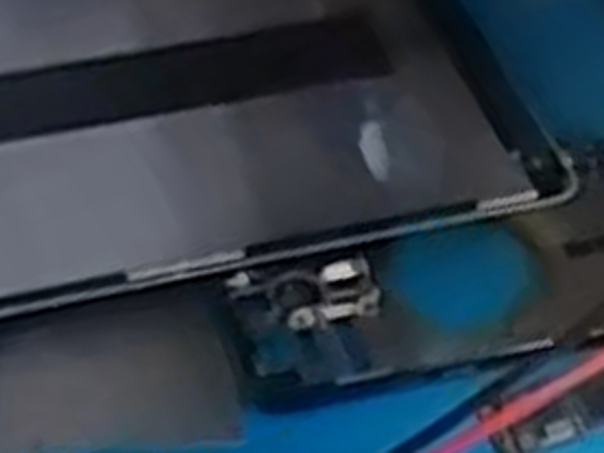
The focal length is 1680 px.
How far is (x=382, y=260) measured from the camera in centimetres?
47.9

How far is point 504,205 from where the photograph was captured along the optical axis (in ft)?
1.613

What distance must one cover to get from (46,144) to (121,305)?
72 millimetres

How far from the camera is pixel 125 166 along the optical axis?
0.514m

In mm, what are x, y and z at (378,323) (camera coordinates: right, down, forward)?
(22, 28, 476)

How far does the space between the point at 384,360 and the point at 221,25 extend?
0.495 feet

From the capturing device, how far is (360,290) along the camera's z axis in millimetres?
477

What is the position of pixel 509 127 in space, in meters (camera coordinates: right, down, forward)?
(0.062, -0.030, 0.501)

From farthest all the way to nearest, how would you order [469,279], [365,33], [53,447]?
[365,33] > [469,279] > [53,447]

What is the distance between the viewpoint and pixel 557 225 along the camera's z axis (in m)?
0.500

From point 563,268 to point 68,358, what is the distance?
0.489 feet

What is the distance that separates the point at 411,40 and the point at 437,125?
38 mm

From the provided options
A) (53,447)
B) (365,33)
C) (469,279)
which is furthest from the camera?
(365,33)

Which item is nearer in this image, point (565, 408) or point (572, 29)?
point (565, 408)

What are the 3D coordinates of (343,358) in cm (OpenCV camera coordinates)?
(1.2, 3.7, 46.8)

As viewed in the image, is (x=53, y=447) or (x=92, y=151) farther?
(x=92, y=151)

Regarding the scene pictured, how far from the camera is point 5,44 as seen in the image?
1.760 ft

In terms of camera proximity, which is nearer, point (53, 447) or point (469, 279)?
point (53, 447)

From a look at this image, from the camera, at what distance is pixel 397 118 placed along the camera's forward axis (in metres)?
0.516

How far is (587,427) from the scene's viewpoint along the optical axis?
0.448 m

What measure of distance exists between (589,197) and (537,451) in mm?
95

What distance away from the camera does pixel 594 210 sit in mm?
505
